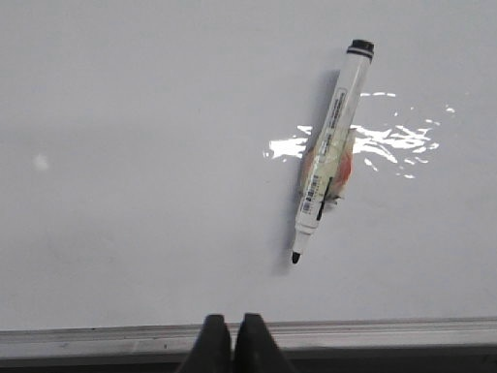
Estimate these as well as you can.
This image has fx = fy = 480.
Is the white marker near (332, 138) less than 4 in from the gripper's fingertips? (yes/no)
No.
